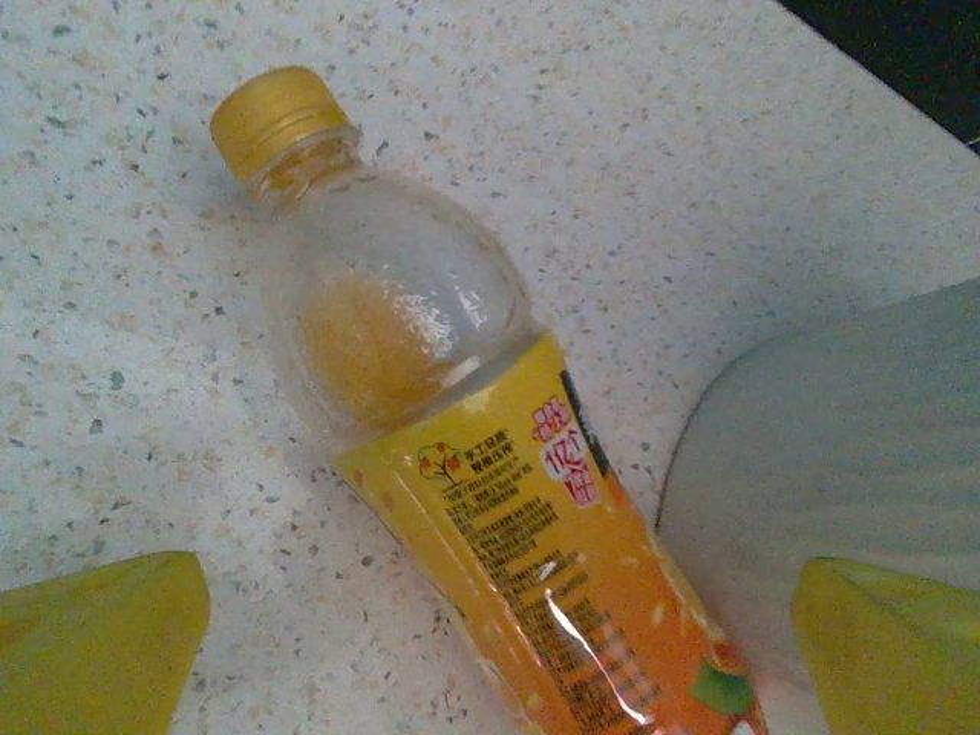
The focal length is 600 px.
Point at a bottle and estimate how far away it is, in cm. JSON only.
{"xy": [414, 352], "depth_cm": 12.4}
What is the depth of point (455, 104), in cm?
20.6
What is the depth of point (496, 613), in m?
0.131
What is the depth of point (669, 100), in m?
0.261
